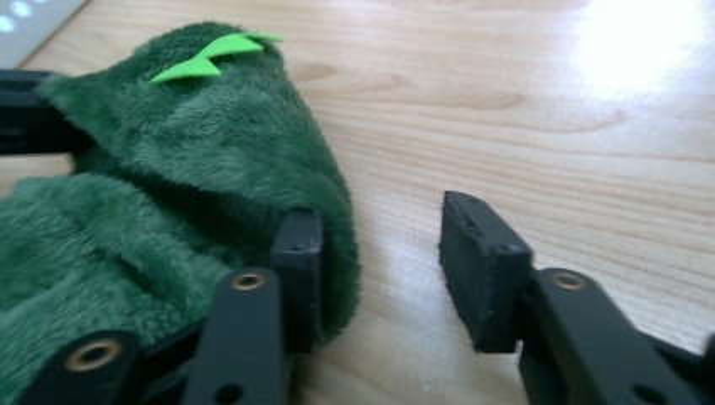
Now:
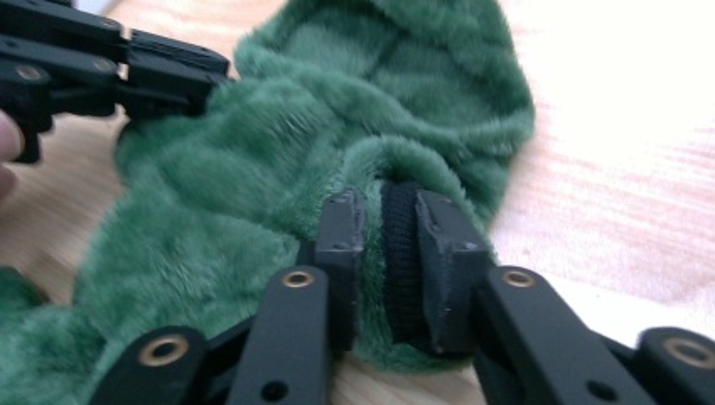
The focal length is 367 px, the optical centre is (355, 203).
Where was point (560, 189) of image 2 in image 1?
hidden
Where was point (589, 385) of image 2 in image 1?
on the gripper
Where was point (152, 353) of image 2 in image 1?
on the gripper
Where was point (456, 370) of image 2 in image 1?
on the gripper
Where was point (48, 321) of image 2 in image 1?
out of view
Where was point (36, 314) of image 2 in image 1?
out of view
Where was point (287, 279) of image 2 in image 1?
on the gripper
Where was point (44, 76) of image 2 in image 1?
out of view
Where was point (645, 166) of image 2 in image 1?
hidden
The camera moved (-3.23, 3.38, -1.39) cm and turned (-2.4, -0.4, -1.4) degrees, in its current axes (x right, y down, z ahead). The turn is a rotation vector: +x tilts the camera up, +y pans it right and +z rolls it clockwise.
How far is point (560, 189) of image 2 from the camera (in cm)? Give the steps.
Match in image 1: hidden, so can't triangulate
Depth by eye: about 12.3 cm
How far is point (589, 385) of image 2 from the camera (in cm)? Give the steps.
Match in image 1: it moves with the camera, so can't triangulate
Depth by eye: about 4.8 cm
